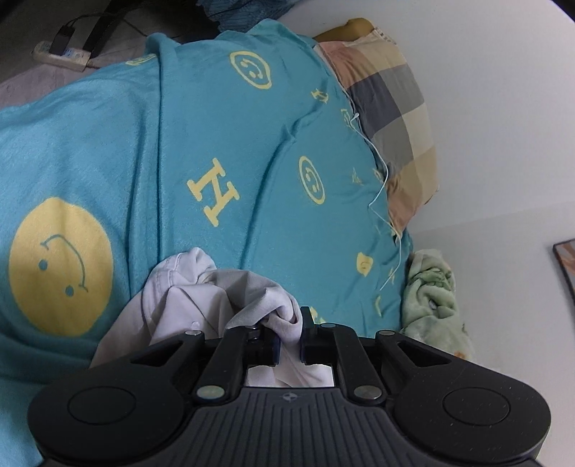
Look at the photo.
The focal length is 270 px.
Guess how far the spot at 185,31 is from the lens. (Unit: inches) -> It's roughly 26.9 in from the lens.
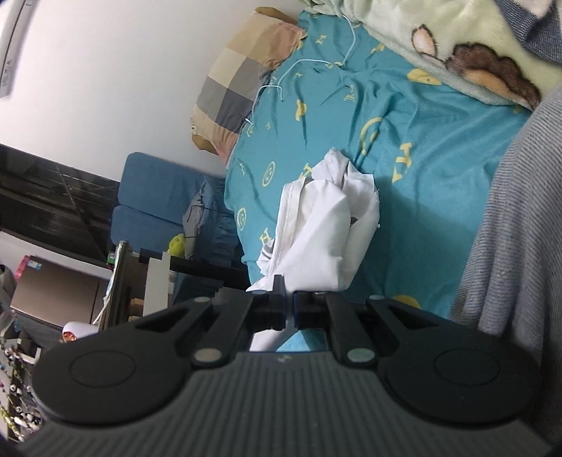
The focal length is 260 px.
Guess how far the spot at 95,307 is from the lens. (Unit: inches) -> It's roughly 62.5 in from the lens.
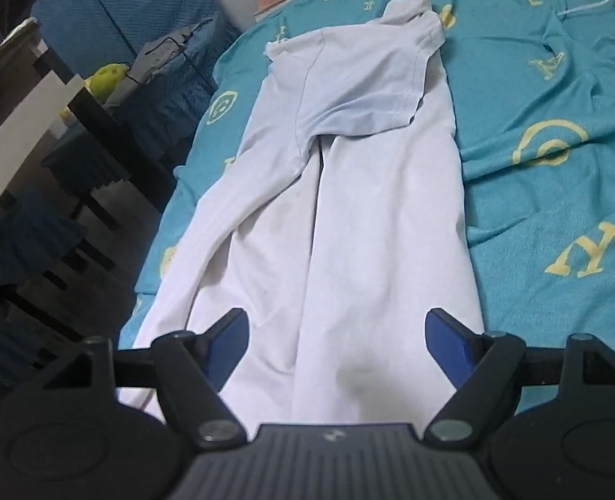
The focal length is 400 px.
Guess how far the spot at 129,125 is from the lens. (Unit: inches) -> It's roughly 43.0 in from the lens.
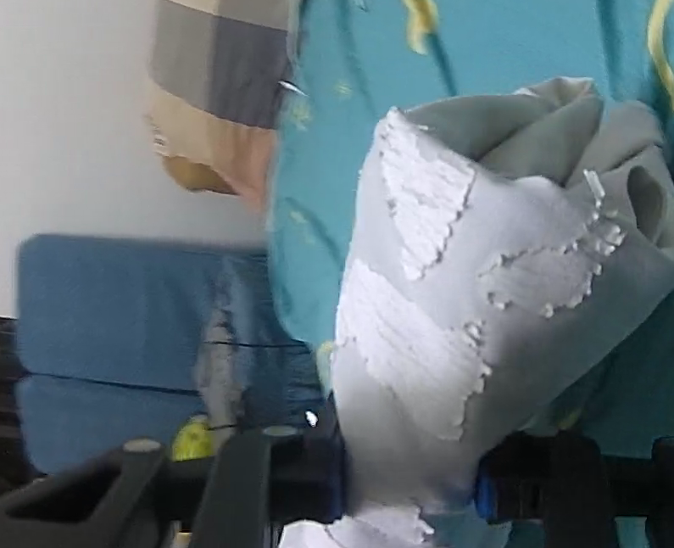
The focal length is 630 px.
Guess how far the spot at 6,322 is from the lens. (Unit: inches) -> It's roughly 60.3 in from the lens.
